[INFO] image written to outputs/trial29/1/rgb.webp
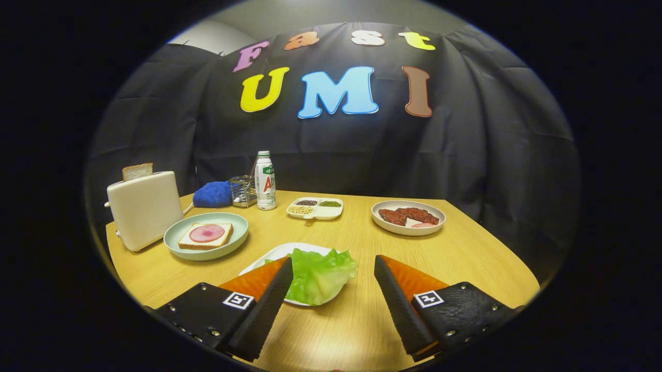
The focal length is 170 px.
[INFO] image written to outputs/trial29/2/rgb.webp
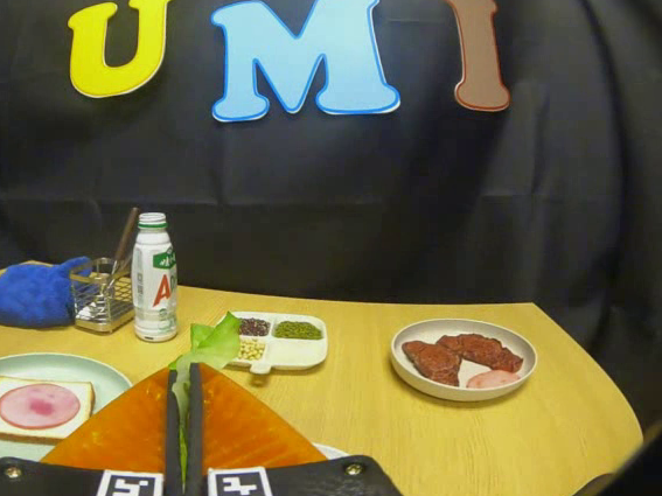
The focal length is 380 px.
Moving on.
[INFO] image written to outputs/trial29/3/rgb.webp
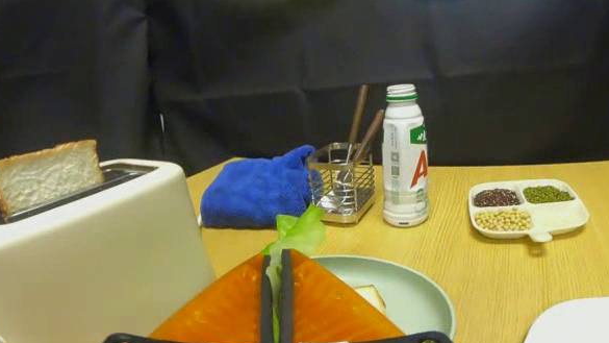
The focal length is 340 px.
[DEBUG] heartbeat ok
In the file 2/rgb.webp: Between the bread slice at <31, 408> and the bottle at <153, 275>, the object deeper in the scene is the bottle.
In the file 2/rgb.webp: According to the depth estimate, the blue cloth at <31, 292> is 0.448 m from the camera.
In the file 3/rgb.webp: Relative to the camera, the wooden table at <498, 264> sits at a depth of 0.317 m.
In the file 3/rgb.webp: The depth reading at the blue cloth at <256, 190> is 0.496 m.
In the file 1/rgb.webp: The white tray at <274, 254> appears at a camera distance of 0.257 m.
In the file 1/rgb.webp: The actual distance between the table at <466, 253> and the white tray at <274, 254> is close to 0.365 m.
